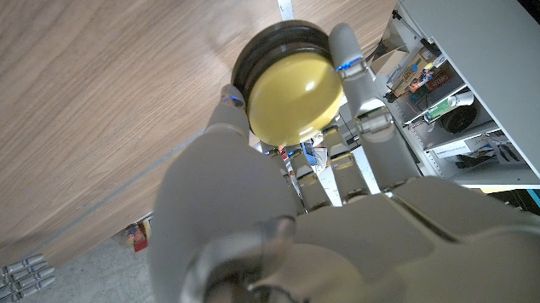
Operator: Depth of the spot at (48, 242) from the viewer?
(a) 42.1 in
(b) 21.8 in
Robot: (b)
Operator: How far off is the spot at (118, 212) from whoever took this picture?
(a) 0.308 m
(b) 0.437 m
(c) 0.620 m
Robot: (c)
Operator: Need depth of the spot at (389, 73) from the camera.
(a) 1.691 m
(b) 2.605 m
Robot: (a)
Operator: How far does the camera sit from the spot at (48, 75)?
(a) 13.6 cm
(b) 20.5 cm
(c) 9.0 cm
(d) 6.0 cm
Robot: (b)
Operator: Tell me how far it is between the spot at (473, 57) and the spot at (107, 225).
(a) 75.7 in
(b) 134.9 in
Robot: (a)
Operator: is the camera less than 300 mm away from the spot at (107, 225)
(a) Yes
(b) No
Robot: (b)
